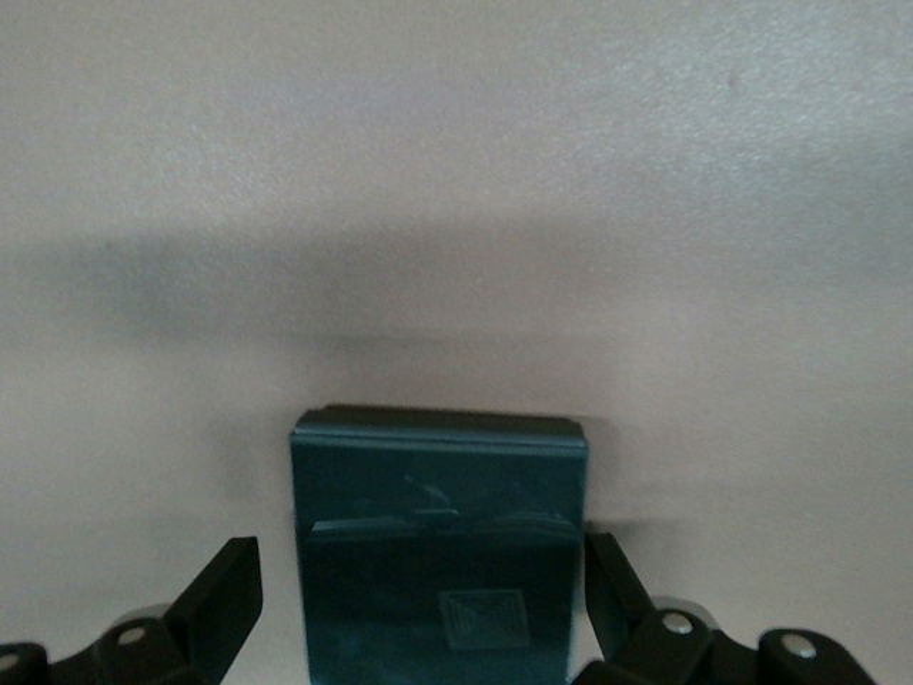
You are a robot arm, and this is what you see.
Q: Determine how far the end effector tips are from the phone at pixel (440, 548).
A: About 3.7 cm
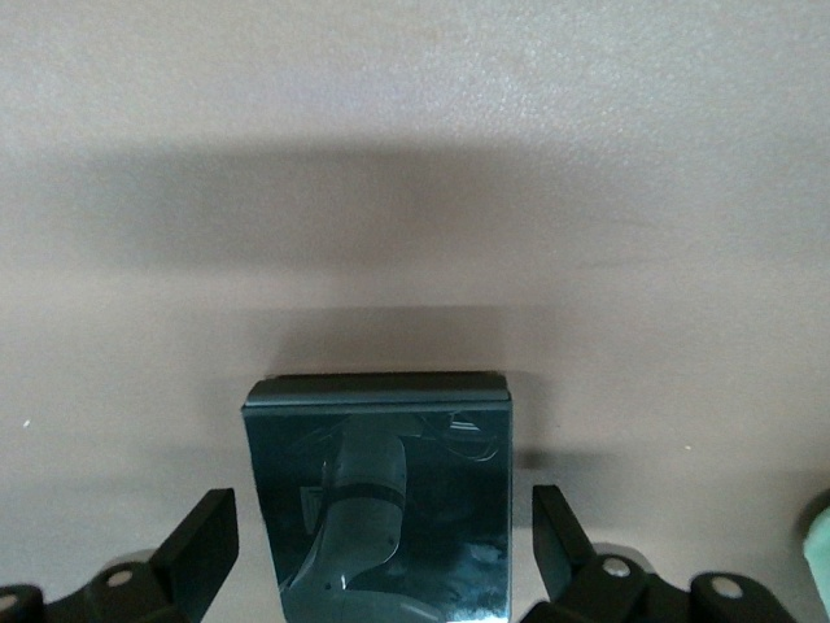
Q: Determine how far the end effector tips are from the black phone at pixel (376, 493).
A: About 3.5 cm
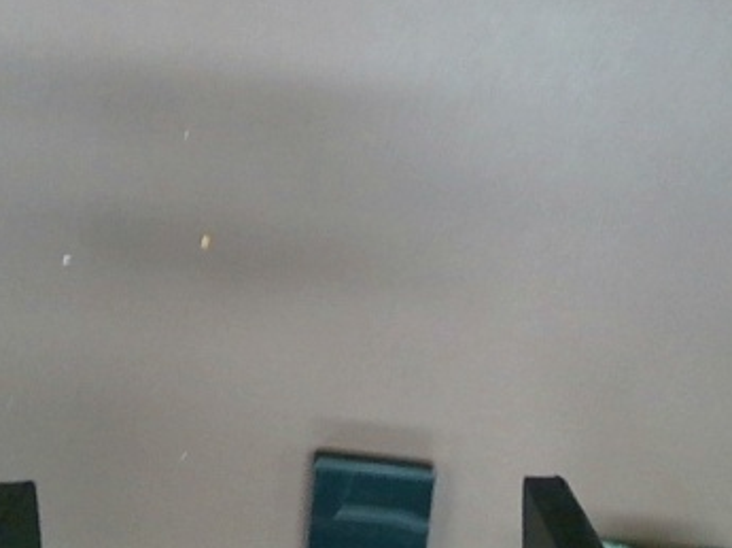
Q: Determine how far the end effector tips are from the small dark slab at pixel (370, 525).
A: About 35.3 cm
